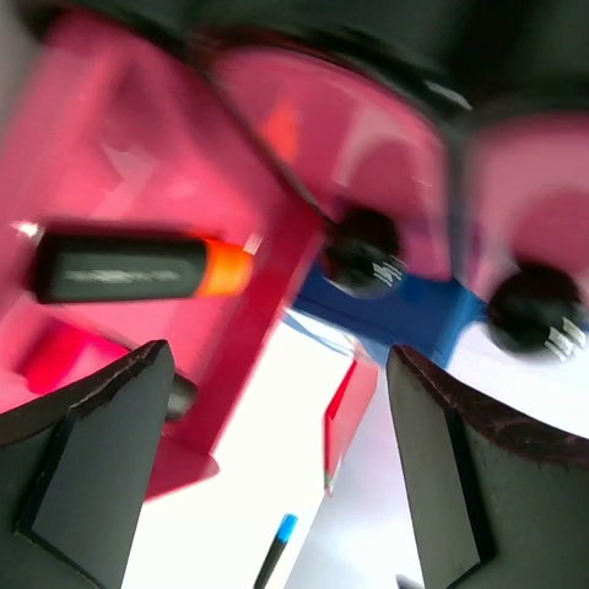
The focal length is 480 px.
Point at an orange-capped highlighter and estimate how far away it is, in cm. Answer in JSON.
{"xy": [85, 264], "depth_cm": 15.3}
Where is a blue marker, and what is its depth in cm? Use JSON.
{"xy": [284, 534], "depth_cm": 65.0}
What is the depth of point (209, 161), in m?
0.208
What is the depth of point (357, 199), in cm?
15.3
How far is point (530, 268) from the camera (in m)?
0.146
